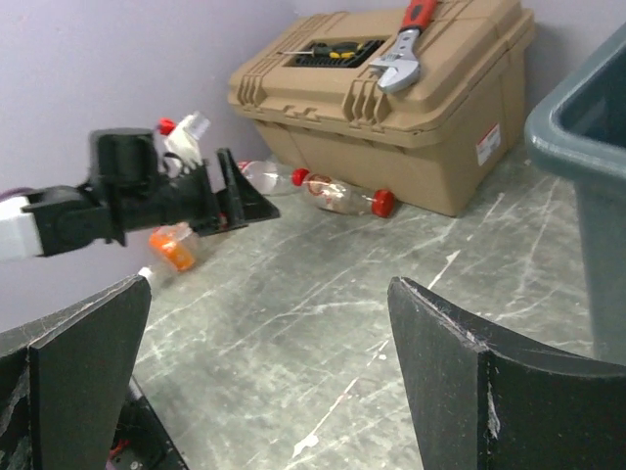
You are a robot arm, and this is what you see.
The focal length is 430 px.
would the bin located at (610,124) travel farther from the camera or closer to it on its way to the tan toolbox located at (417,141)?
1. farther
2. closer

1

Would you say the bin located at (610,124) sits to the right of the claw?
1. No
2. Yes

2

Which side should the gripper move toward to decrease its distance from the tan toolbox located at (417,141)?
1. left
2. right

2

